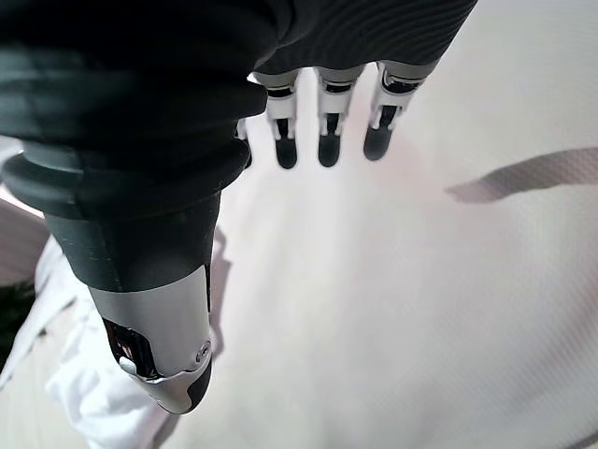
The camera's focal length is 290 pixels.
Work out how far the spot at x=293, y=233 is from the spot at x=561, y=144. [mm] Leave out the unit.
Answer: 202
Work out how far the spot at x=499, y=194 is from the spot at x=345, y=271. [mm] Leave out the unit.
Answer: 119
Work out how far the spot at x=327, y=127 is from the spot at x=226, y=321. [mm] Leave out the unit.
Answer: 206
